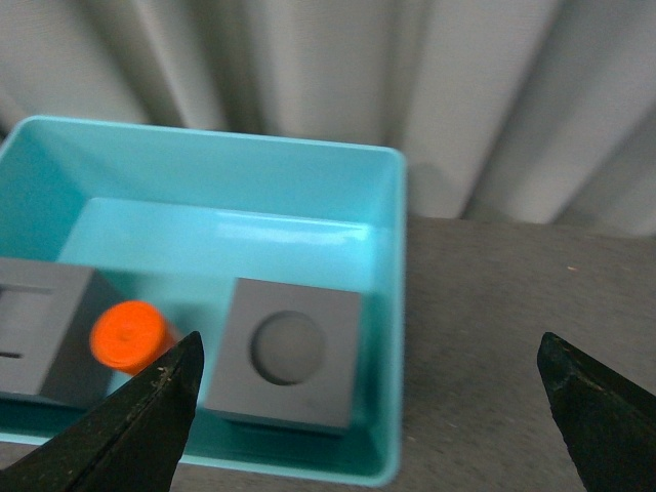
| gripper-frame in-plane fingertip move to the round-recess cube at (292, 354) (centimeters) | left: 3.2 and down: 12.7 |
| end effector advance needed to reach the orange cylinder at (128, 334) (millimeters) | 127 |
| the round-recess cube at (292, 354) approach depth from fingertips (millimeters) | 126 |
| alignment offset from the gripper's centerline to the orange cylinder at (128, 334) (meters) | left: 0.140 and down: 0.112 |
